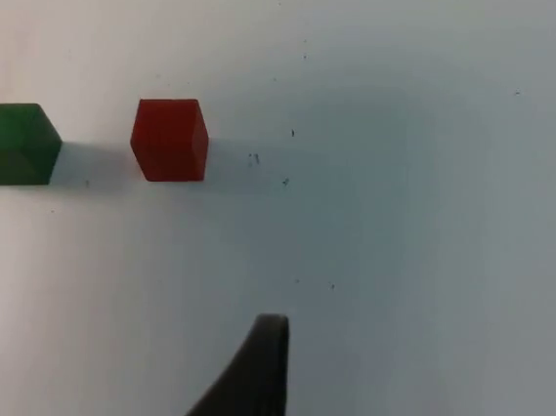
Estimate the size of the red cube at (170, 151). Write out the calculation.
True size ≈ 6.9 cm
Edges: (170, 100), (170, 181)
Size in pixels = 181 − 100 = 81 px
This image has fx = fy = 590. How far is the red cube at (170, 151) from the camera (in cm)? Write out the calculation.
Depth = focal length × true size ÷ size in pixels = 590 × 6.9 ÷ 81 = 50.3 cm
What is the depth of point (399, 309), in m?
0.442
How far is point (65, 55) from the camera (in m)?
0.615
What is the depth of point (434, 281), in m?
0.454
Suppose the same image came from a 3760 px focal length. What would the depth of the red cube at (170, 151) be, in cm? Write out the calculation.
Depth = focal length × true size ÷ size in pixels = 3760 × 6.9 ÷ 81 = 320.3 cm
